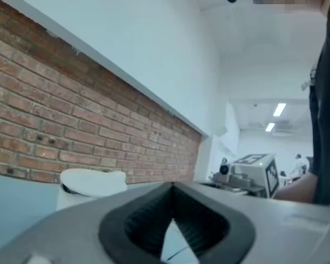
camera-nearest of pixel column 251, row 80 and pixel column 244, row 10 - pixel column 244, row 10
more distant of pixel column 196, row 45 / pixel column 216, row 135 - pixel column 216, row 135
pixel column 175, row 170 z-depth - 1.44 m
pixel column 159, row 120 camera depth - 1.11 m
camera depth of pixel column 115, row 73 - 0.66 m
